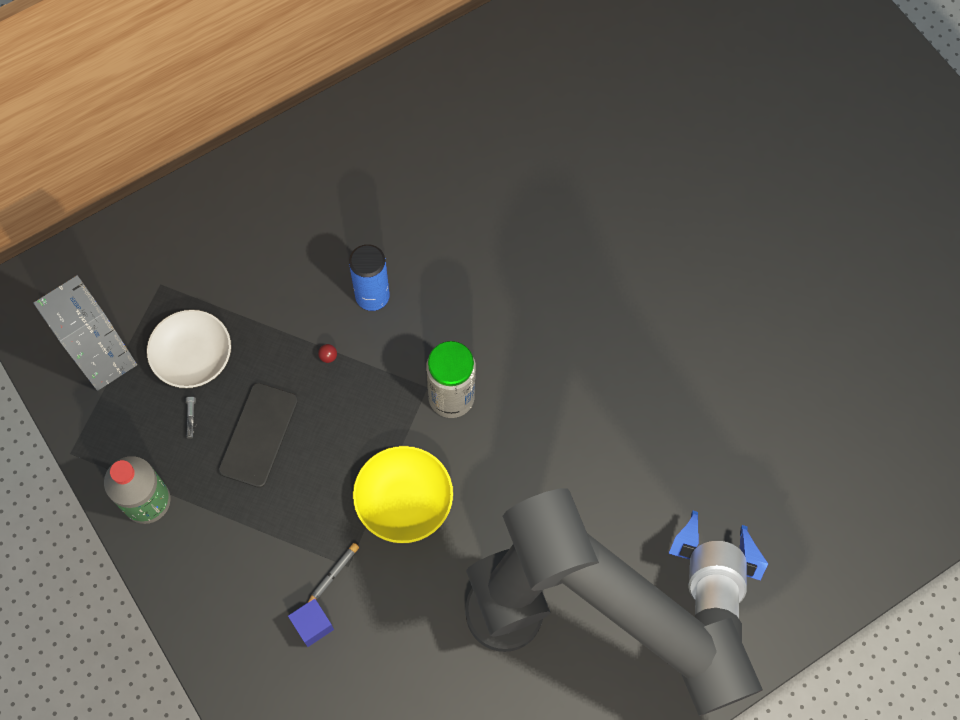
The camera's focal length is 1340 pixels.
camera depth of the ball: 2.01 meters
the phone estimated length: 0.15 meters
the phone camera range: 1.98 meters
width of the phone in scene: 0.07 meters
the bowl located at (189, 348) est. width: 0.12 meters
